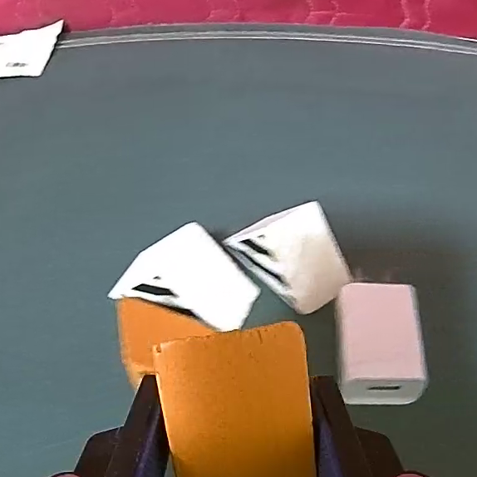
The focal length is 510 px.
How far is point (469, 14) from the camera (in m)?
0.461
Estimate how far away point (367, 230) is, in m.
0.251
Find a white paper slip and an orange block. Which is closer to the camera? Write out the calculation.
White paper slip: at (25, 52), depth ≈ 41.8 cm
Orange block: at (238, 416), depth ≈ 9.5 cm
Comparison: 9.5 < 41.8
Closer to the camera: orange block
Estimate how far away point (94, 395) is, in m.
0.184
